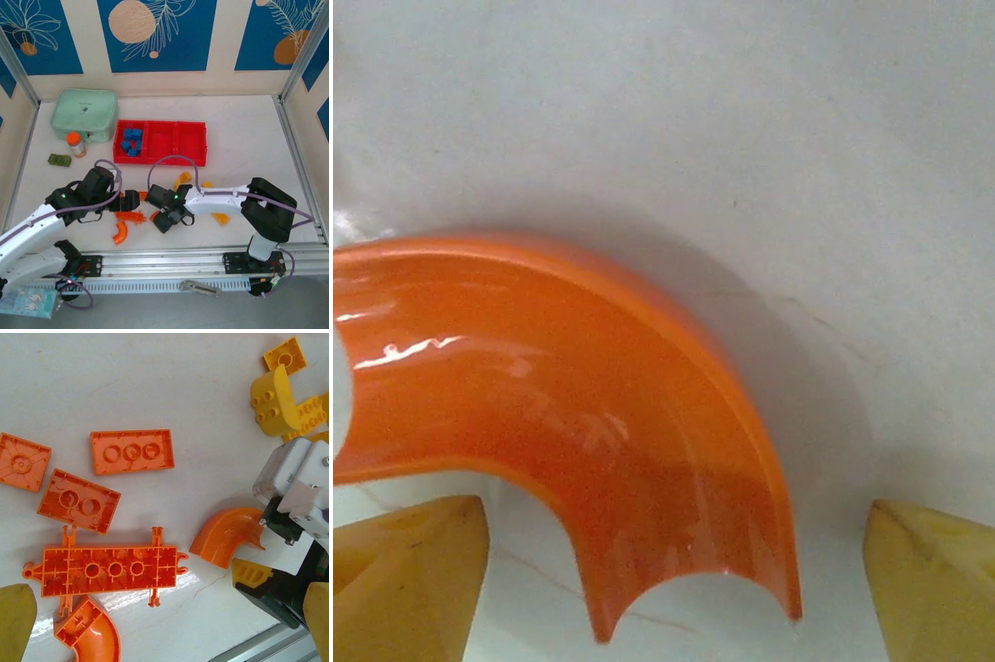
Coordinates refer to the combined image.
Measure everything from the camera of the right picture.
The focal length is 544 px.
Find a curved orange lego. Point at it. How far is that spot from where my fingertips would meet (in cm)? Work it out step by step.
Where the fingertips would meet: at (678, 524), depth ≈ 9.4 cm
Curved orange lego: at (577, 414), depth ≈ 8.0 cm
Forward = object depth − fingertip depth = 8.0 − 9.4 = -1.4 cm
Right of the fingertips ≈ -1.5 cm
Down from the fingertips ≈ -2.1 cm
Distance = √(forward² + right² + down²) = √((-1.4)² + (-1.5)² + (-2.1)²) = 2.9 cm
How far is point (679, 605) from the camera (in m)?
0.101
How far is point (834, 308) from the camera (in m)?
0.086
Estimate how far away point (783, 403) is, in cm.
9.0
